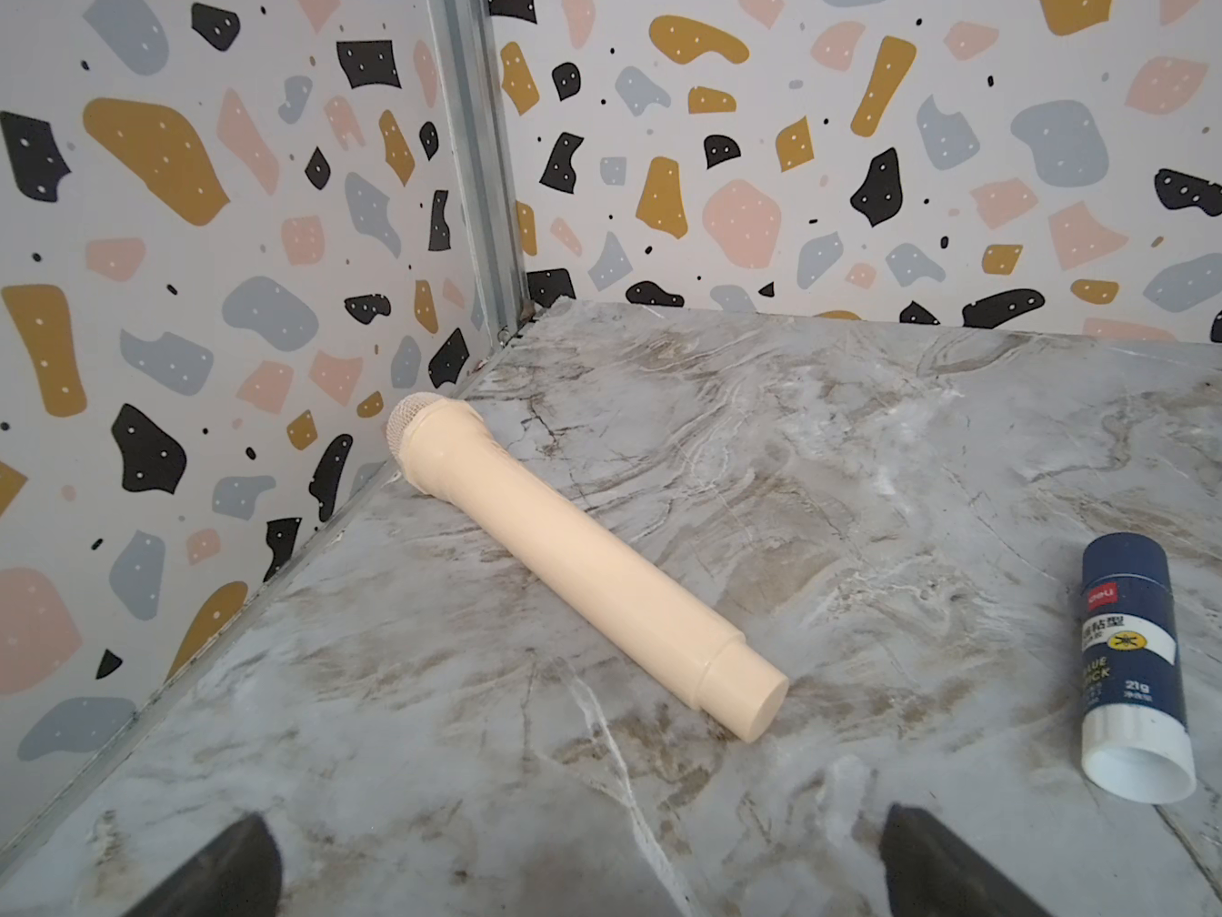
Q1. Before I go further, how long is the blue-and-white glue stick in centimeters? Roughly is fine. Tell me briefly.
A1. That's around 9 cm.

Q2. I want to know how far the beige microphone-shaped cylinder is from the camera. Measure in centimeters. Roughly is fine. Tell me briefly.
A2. About 24 cm from the camera.

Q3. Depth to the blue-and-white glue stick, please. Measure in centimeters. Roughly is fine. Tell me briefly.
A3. I'd estimate 19 cm.

